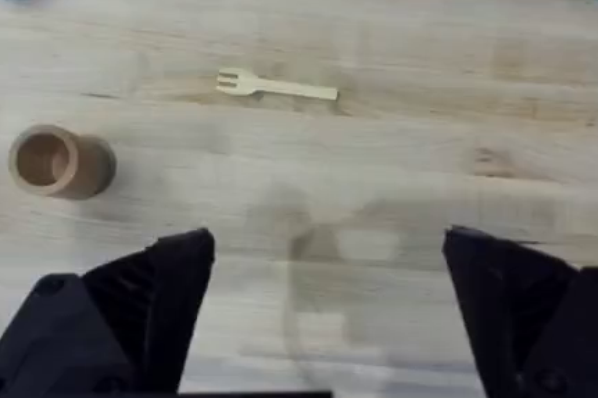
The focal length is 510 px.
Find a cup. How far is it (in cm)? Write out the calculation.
Position in the image: (61, 161)
Edge pixels: (57, 197), (67, 130)
Span in the image = √((67 - 57)² + (197 - 130)²) = 68 px
True span ≈ 5.5 cm
Distance = focal length · true span / span in the image = 510 · 5.5 / 68 = 41.2 cm
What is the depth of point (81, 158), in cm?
41.5
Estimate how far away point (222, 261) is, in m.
0.466
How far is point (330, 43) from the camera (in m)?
0.480
